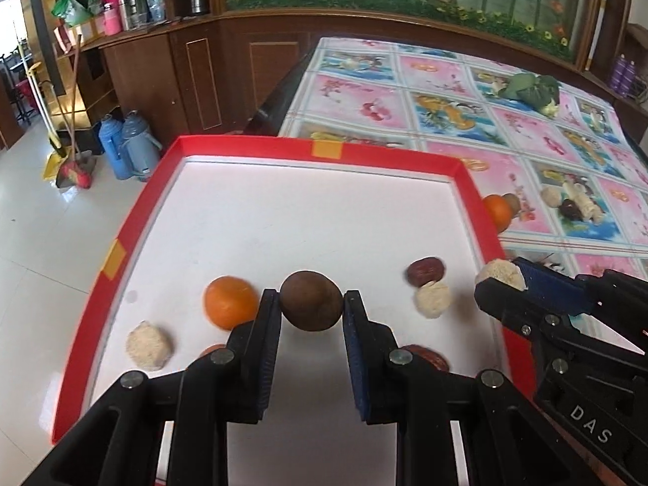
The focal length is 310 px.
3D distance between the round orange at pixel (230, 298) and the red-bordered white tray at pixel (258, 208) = 3.7 inches
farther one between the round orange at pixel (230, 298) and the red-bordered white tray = the red-bordered white tray
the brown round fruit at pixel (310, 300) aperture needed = 0.9 inches
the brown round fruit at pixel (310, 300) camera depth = 4.3 inches
